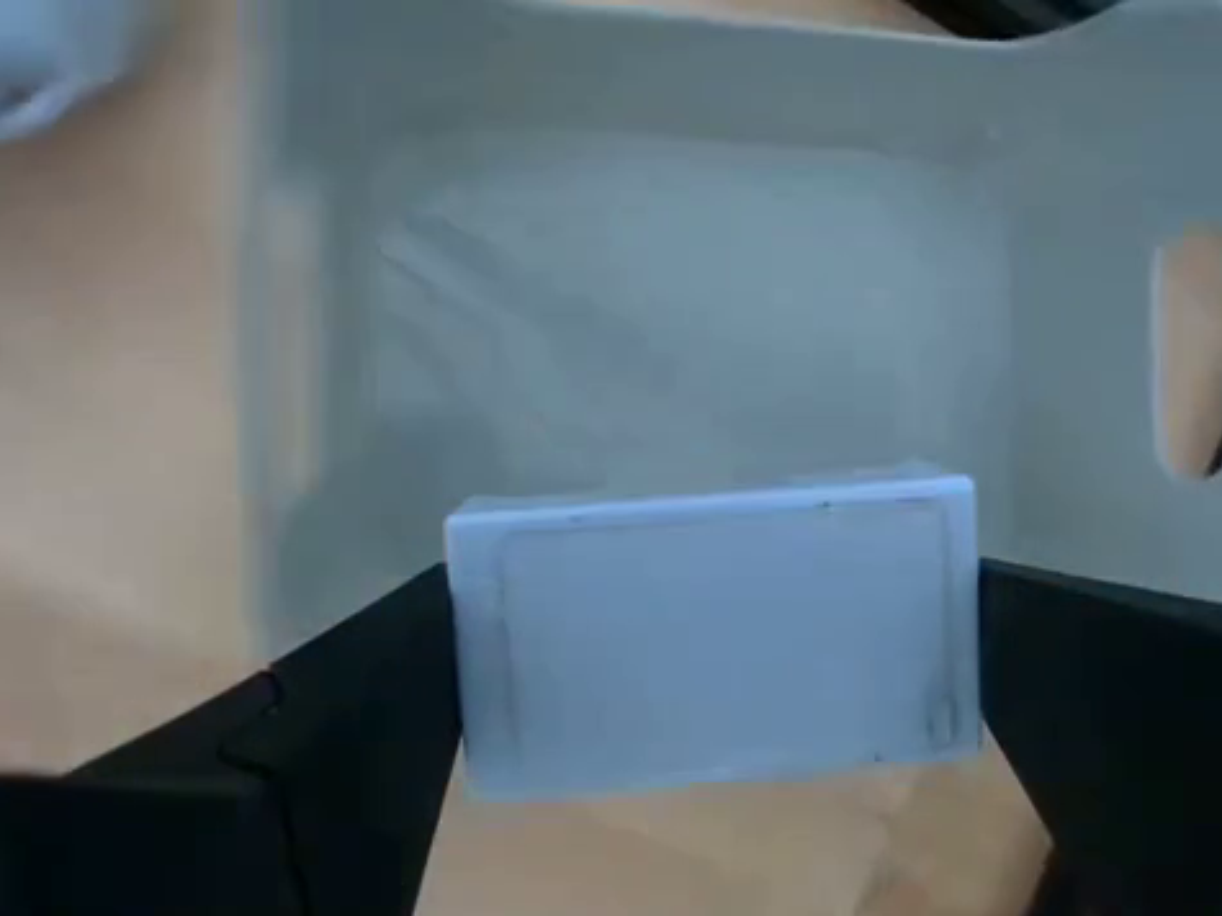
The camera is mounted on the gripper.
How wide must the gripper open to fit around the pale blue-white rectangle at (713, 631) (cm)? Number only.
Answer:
3.4
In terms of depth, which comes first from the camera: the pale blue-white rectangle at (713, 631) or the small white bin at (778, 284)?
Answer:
pale blue-white rectangle
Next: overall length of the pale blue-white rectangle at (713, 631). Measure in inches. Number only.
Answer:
2.4
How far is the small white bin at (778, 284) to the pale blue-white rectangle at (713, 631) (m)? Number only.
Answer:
0.149
